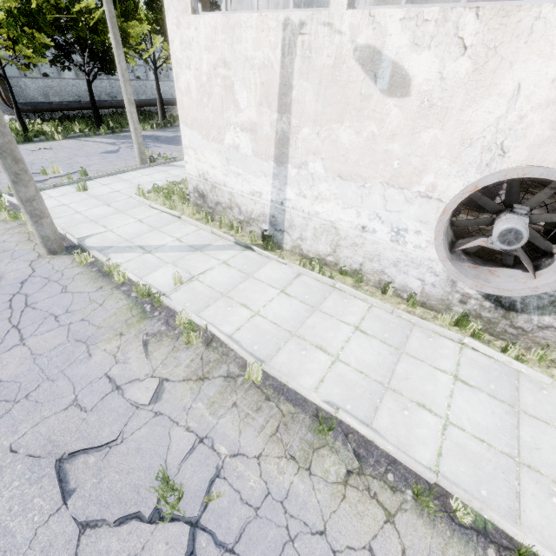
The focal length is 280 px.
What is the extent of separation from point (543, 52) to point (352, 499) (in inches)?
265

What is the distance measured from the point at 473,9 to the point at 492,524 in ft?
23.5

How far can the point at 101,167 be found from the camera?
13883 millimetres

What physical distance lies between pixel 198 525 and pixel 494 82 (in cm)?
752

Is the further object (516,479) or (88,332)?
(88,332)

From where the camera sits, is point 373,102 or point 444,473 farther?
point 373,102

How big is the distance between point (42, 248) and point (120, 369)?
16.4ft

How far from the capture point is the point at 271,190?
7.84 meters

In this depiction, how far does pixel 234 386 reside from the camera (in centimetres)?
484

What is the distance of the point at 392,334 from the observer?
6059mm

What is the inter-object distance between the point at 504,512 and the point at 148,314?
6657 millimetres

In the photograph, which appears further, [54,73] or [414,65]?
[54,73]

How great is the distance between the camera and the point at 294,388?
190 inches

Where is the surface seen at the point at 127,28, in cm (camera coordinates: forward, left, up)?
(1781, 966, 1600)

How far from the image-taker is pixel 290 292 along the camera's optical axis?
22.9 feet

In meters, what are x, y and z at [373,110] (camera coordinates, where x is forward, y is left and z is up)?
(5.50, -1.88, 3.31)

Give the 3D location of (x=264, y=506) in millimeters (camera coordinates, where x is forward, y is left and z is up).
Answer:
(3529, 171, -2906)

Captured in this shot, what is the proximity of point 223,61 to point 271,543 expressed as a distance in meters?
9.29

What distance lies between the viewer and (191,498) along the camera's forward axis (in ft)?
11.6

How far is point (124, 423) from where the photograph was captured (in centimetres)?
421

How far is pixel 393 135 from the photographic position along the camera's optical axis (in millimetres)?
5488

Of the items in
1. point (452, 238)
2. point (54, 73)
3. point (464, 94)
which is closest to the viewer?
point (464, 94)

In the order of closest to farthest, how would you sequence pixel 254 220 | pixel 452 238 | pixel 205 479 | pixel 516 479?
pixel 205 479, pixel 516 479, pixel 452 238, pixel 254 220
